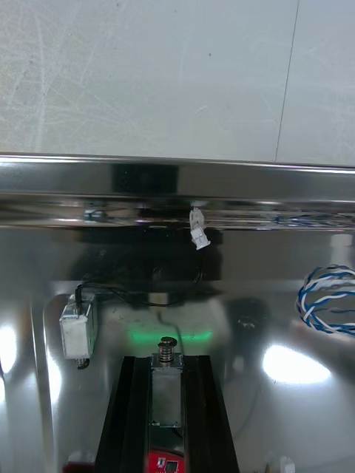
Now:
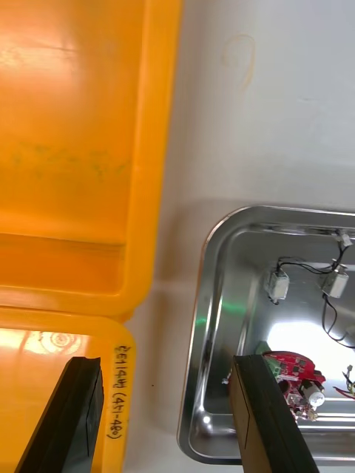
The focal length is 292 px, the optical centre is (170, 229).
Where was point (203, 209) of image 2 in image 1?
out of view
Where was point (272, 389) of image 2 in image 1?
on the gripper
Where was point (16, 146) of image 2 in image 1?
out of view
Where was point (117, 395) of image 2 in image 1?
out of view
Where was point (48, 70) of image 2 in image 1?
out of view
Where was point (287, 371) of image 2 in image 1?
out of view
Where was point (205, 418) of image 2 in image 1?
out of view
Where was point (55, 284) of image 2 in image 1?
out of view
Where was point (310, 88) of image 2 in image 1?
out of view
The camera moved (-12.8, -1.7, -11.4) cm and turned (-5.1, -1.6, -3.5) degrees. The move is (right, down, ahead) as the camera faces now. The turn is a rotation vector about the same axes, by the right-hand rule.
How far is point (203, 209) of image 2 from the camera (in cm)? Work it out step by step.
In image 1: out of view, so can't triangulate
Depth ≈ 22.7 cm
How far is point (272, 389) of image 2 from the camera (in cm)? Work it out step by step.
In image 1: it moves with the camera, so can't triangulate
Depth ≈ 8.4 cm
